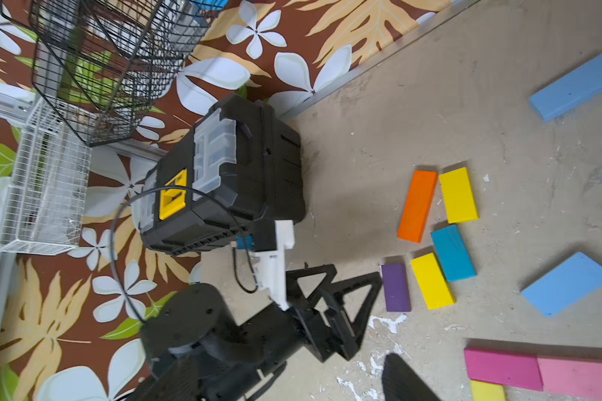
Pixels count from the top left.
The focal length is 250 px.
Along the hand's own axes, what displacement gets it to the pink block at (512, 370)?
Measured from the fingertips in the gripper's own frame, the pink block at (512, 370) lies 9.0in to the right, 5.9in down and 4.2in forward.

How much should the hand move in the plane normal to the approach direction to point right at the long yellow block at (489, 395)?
You'd move 8.4in to the right and 7.1in down.

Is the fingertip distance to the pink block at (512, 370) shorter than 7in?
no

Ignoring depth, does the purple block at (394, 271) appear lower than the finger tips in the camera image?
No.

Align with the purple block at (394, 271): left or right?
The purple block at (394, 271)? right.

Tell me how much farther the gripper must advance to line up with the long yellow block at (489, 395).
Around 4.1in forward.

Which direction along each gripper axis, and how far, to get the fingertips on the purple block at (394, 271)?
It's 5.8in to the right, 4.8in down and 8.8in forward in the gripper's frame.

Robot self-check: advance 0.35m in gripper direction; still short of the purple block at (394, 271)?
no

